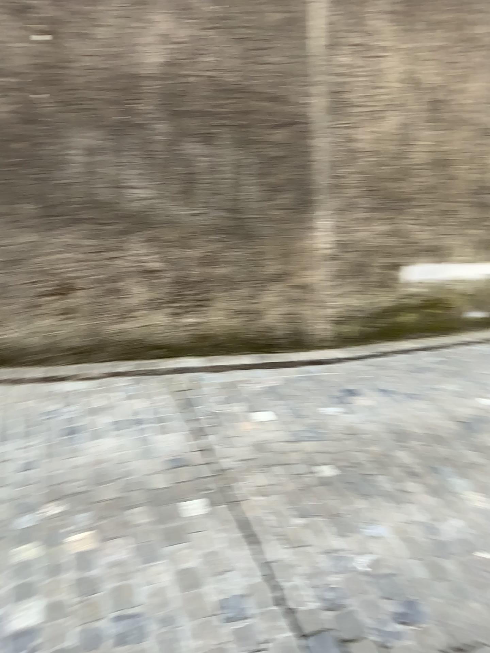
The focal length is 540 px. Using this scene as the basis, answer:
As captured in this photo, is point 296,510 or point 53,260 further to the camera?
point 53,260

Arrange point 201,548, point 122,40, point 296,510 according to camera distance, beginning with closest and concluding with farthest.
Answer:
point 201,548 < point 296,510 < point 122,40

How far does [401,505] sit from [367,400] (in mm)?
916

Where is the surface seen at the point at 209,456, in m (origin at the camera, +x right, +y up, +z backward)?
(-0.16, -0.59, -2.43)

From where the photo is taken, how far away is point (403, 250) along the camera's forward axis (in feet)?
12.2

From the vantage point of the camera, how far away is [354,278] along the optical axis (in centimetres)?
360

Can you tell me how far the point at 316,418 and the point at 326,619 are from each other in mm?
1248

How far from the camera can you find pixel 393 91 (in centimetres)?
343

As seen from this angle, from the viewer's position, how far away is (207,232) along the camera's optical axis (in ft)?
10.8

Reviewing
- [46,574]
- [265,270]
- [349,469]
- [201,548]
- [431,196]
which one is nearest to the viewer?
[46,574]

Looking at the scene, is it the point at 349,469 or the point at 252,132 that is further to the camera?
the point at 252,132

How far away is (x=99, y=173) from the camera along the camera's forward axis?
309cm

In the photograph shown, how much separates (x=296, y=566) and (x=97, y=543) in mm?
693

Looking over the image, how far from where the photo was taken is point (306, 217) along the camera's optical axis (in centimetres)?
340

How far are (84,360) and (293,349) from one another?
1.34 meters

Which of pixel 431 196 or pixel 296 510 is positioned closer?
pixel 296 510

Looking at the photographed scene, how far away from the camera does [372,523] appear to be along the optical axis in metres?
2.03

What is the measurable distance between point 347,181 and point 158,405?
1.82 m

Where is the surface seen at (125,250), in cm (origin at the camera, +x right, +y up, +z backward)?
(-72, 44, -321)

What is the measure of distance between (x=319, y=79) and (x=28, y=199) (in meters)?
1.83

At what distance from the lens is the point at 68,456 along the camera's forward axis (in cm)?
239

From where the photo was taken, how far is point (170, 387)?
3080mm

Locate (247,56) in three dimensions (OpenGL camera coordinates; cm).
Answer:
(1, 154, -311)
